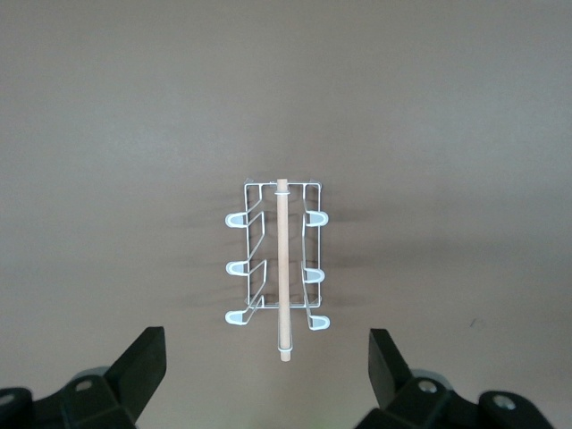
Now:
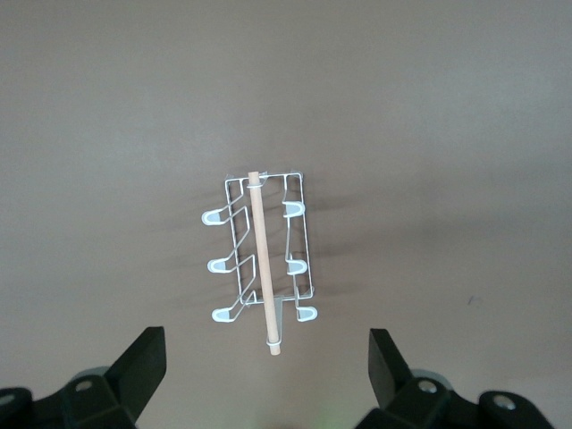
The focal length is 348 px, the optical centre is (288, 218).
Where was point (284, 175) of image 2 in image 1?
[303, 184]
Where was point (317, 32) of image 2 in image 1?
[348, 49]
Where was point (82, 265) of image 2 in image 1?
[93, 256]
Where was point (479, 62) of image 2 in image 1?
[501, 92]
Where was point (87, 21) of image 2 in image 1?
[124, 16]
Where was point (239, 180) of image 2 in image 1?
[259, 185]
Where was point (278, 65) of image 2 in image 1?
[307, 77]
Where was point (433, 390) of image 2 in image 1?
on the gripper
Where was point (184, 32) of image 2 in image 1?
[218, 36]
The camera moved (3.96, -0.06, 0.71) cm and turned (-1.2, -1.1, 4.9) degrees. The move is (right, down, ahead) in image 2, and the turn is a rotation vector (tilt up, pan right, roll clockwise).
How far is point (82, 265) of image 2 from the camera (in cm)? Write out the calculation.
Match in image 1: (93, 256)
Lens distortion: small
Without the rotation = (93, 256) rotated by (1.2, 1.1, -4.9) degrees = (106, 264)
Parallax in x = 106 - 82 = 24 px
Pixels from centre = 106 - 288 = -182 px
Depth = (focal length * move right - pixels from centre * move ahead) / parallax = (348 * 3.96 - (-182) * 0.71) / 24 = (1378.08 - (-129.22)) / 24 = 1507.3 / 24 = 62.8 cm
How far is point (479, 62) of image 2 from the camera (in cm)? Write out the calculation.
Match in image 1: (501, 92)
Lens distortion: small
Without the rotation = (501, 92) rotated by (1.2, 1.1, -4.9) degrees = (500, 64)
Parallax in x = 500 - 479 = 21 px
Pixels from centre = 500 - 288 = 212 px
Depth = (focal length * move right - pixels from centre * move ahead) / parallax = (348 * 3.96 - 212 * 0.71) / 21 = (1378.08 - 150.52) / 21 = 1227.56 / 21 = 58.5 cm
